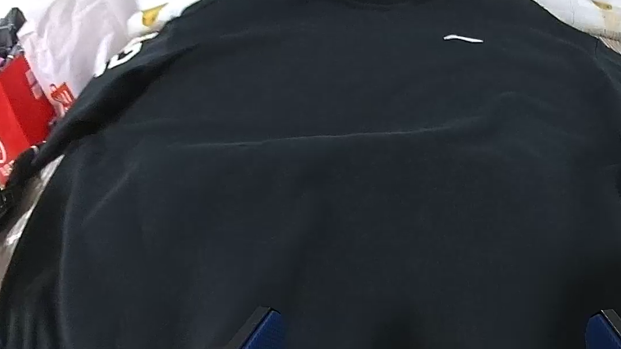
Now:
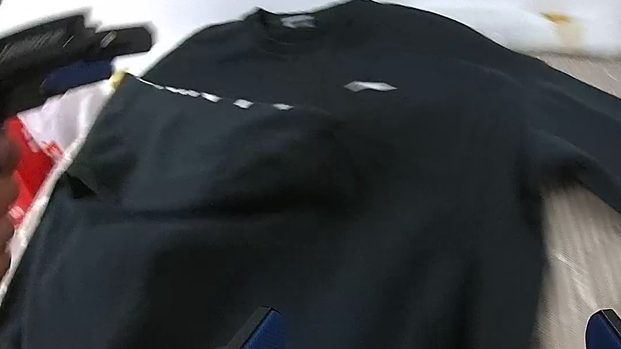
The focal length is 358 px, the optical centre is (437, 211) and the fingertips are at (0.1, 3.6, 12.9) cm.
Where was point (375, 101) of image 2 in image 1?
[458, 56]
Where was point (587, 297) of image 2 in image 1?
out of view
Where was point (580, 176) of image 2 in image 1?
out of view
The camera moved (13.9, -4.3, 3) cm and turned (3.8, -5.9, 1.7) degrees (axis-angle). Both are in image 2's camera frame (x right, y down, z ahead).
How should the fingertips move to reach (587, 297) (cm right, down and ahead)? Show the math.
Same point in image 1: out of view, so can't triangulate
Estimated depth: about 20.4 cm
Right of the camera: about 9.3 cm
Down from the camera: about 5.4 cm
Offset = (right, down, depth) - fingertips = (9.3, 5.4, 20.4) - (0.1, 3.6, 12.9) = (9.2, 1.8, 7.5) cm
Would the fingertips close on that exact spot? no
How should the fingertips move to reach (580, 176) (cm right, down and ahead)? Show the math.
Same point in image 1: out of view, so can't triangulate
Estimated depth: about 25.3 cm
Right of the camera: about 10.7 cm
Down from the camera: about -2.6 cm
Offset = (right, down, depth) - fingertips = (10.7, -2.6, 25.3) - (0.1, 3.6, 12.9) = (10.6, -6.2, 12.4) cm
Would the fingertips close on that exact spot? no
